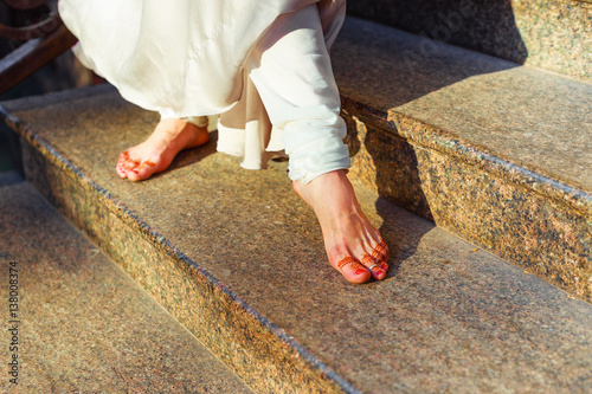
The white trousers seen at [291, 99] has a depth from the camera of one hundred sixty-three centimetres.
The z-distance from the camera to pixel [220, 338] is one hundred sixty-three centimetres.
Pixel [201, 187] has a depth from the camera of one hundred eighty-four centimetres.
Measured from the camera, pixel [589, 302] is one hundred fifty-two centimetres away.
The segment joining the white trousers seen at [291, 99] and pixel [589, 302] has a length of sixty centimetres.
